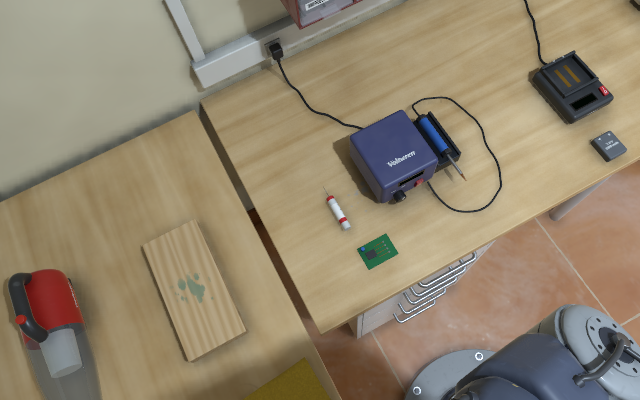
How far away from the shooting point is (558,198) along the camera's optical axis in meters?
1.00

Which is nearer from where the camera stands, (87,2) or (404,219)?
(87,2)

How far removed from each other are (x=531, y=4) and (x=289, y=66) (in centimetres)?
61.4

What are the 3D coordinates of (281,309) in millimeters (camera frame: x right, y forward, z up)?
(-76, 955, -216)

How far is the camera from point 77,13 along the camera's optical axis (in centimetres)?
81.9

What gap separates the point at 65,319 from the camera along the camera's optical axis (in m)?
0.89

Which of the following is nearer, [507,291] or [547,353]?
[547,353]

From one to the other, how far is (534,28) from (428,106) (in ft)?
1.09

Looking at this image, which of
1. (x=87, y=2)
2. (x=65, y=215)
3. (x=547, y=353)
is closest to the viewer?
(x=547, y=353)

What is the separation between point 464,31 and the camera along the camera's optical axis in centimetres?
117.0

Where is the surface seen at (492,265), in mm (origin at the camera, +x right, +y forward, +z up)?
(649, 1816, -246)

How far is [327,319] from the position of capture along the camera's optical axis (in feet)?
3.09

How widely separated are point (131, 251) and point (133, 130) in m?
0.30

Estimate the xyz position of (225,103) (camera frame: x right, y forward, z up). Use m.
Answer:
(-0.223, 1.141, 0.228)

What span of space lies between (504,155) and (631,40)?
0.44 m

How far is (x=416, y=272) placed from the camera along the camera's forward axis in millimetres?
963

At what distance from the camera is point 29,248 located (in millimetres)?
1040

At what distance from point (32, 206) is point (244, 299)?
1.755 ft

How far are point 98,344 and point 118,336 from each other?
1.62 inches

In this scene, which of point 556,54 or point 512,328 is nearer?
point 556,54

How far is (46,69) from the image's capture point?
2.892 feet

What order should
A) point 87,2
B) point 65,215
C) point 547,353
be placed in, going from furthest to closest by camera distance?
point 65,215
point 87,2
point 547,353

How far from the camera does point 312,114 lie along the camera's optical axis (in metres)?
1.11
